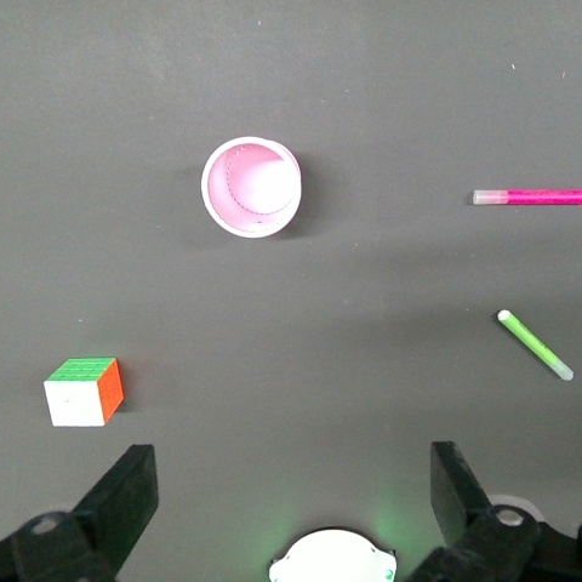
The fingertips would draw level with the cup after a forward move of 36.7cm.
The fingertips would draw level with the pink marker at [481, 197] after a forward move of 37.2cm.
According to the wrist camera, the pink marker sits relative to the claw's center line at 14.1cm up.
For the TCP to aim directly at the cup, the required in-plane correction is 7.2cm left and 15.6cm up.
The left-right offset of the pink marker with respect to the end effector is 18.4cm right.
